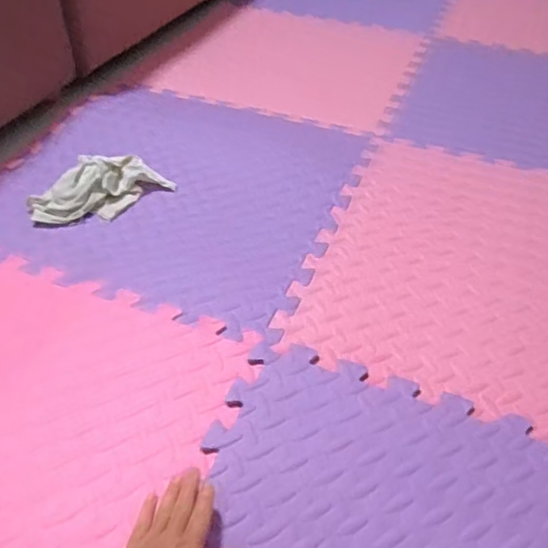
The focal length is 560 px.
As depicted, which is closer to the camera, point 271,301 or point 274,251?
point 271,301

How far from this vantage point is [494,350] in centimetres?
74.1

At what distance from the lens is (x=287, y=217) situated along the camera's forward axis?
3.057ft

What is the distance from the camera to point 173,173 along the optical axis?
1014mm

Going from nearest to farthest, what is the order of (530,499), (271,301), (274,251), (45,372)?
1. (530,499)
2. (45,372)
3. (271,301)
4. (274,251)

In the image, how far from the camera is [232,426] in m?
0.642

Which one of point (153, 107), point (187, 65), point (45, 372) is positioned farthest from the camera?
point (187, 65)

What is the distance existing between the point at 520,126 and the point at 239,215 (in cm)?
65.5

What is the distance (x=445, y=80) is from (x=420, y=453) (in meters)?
1.026

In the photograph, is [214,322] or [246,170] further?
[246,170]

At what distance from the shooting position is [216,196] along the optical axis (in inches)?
38.29

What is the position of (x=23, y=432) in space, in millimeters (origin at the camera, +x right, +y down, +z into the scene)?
(-287, 181, 643)

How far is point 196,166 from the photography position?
1034mm

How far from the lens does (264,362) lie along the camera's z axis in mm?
705

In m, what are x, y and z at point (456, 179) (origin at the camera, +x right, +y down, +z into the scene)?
(0.331, -0.172, 1.019)

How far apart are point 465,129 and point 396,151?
181 millimetres

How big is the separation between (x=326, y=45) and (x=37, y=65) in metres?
0.741

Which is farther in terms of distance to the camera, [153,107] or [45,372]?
[153,107]

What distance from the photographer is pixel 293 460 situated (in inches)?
24.02

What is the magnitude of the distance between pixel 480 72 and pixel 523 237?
2.255ft

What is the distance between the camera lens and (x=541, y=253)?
877 millimetres

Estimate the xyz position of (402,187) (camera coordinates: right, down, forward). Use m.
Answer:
(0.229, -0.154, 0.997)

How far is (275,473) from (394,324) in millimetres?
274
